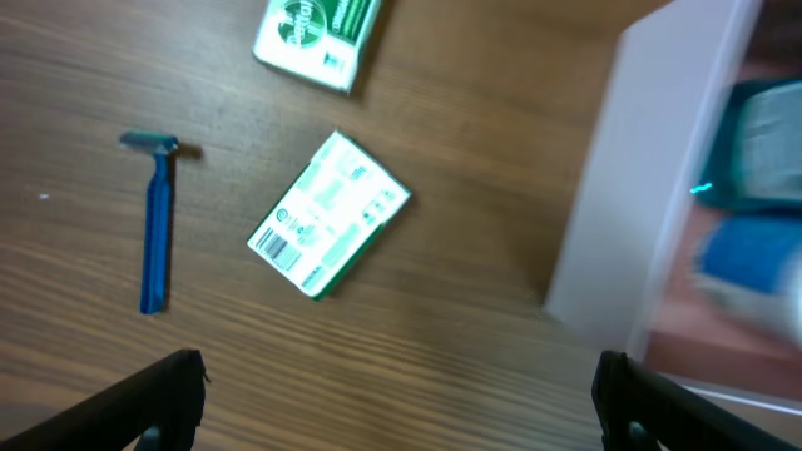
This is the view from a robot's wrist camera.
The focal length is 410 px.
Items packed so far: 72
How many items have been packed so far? So far, 72 items have been packed.
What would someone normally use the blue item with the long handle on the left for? Shaving hair
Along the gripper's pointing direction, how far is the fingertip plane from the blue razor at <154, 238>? 15.1 centimetres
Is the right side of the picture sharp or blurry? Blurry
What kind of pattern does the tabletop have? It has a brown wood grain with darker and lighter streaks.
